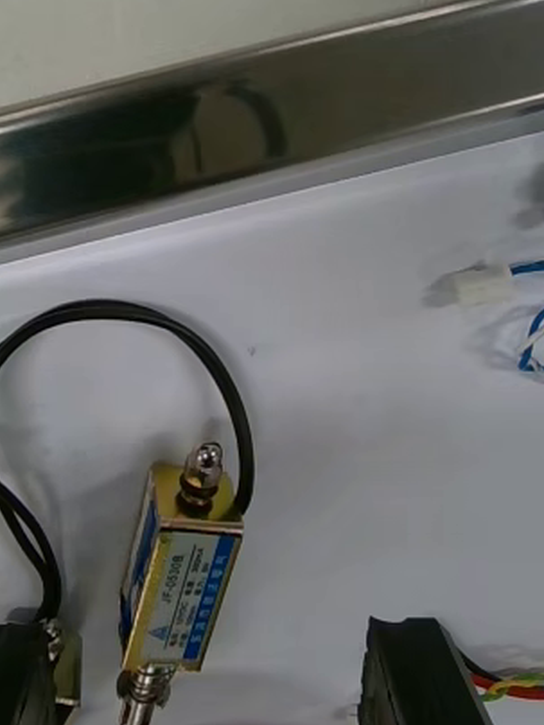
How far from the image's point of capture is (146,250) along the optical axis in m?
0.099

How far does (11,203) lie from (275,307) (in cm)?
5.1

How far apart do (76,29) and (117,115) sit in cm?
3.3

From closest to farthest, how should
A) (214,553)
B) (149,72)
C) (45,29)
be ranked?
(149,72)
(45,29)
(214,553)

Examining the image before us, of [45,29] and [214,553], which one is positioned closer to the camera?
[45,29]

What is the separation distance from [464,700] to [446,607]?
2.25 inches

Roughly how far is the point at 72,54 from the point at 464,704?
97 millimetres

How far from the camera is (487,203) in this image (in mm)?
110

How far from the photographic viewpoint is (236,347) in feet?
0.361

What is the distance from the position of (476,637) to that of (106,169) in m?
0.129

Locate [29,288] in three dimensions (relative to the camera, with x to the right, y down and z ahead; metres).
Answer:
(-0.034, -0.011, 0.097)

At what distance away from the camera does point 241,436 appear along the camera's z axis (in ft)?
0.373

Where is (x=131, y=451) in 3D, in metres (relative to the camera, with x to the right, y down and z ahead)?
(-0.023, 0.014, 0.114)

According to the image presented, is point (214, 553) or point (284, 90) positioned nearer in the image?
point (284, 90)

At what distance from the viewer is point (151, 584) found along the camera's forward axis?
0.109m

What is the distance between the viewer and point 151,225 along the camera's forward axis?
96mm

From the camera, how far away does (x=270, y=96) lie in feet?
0.219

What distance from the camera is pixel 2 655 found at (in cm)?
9.6

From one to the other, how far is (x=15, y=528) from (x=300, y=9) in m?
0.090

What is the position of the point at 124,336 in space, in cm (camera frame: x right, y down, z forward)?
(-2.2, -0.4, 10.4)

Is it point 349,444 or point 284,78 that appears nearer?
point 284,78

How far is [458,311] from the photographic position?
0.118 meters

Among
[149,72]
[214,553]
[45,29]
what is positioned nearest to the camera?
[149,72]
